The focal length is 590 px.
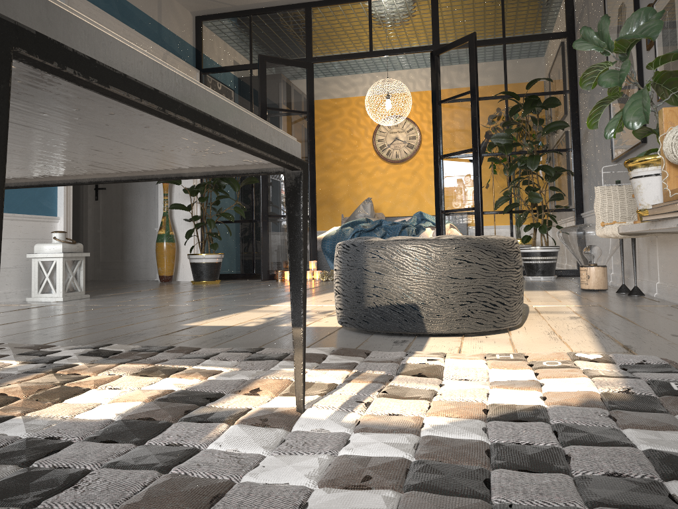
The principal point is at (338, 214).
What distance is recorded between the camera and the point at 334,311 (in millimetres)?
2919

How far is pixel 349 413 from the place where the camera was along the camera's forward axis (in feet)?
3.33

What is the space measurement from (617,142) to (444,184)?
201cm

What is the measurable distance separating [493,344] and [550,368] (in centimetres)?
48

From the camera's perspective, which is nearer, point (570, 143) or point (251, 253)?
point (570, 143)

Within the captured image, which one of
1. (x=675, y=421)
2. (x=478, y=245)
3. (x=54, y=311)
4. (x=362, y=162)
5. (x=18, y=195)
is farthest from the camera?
(x=362, y=162)

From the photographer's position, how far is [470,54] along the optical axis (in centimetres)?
553

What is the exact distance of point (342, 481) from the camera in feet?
2.38

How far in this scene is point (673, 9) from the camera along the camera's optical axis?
283cm

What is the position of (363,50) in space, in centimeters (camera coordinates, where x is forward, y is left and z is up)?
(621, -26, 174)

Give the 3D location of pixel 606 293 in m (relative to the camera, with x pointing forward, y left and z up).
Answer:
(3.59, -1.64, -0.49)

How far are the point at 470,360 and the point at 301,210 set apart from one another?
70 centimetres

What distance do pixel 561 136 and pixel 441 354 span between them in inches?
184

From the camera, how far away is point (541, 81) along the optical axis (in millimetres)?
5761

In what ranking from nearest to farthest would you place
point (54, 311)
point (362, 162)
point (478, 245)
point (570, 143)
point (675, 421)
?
point (675, 421) → point (478, 245) → point (54, 311) → point (570, 143) → point (362, 162)

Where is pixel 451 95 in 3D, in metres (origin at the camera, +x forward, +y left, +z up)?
(5.77, -1.11, 1.17)

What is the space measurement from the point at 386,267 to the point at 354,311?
8.6 inches

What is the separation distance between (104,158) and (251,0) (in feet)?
19.2

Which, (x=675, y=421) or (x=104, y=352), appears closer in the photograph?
(x=675, y=421)

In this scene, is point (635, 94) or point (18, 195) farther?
point (18, 195)

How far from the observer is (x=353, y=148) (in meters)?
8.92

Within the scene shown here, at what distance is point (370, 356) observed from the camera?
5.21 ft

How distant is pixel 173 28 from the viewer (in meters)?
6.18
